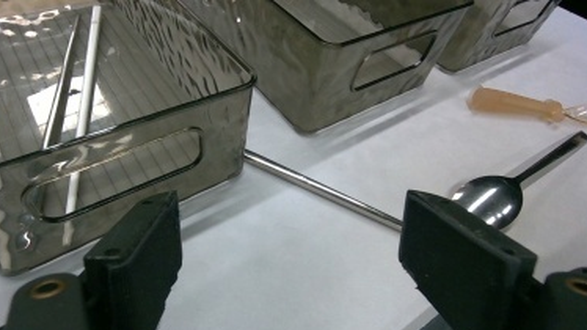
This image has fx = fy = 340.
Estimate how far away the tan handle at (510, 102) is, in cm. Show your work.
Actual size ≈ 8.1 cm
Endpoints: (470, 97), (562, 110)
Size in the image = √((562 − 470)² + (110 − 97)²) = 93 px
Distance = focal length × actual size / size in the image = 340 × 8.1 / 93 = 29.6 cm
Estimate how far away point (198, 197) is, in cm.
21.8
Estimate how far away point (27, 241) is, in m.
0.161
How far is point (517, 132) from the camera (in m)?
0.291
